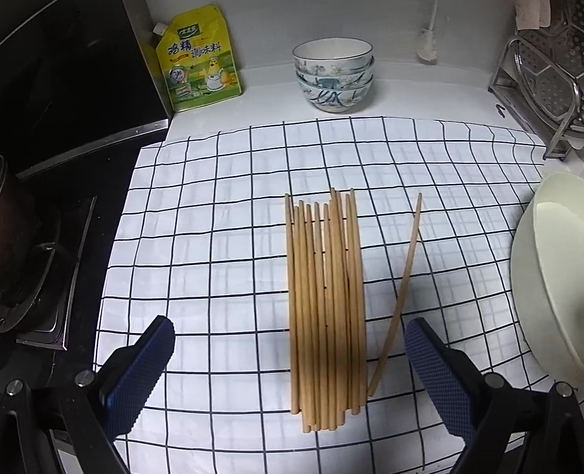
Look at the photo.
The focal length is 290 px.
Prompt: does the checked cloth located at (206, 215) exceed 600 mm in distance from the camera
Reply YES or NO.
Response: NO

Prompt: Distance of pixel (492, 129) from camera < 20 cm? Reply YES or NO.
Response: NO

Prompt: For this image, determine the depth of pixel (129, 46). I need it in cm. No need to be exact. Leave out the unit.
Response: 30

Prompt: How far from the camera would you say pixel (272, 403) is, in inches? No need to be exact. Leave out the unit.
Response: 9

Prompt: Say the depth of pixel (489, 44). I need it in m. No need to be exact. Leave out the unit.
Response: 0.38

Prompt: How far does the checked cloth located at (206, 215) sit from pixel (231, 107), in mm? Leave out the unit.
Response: 227

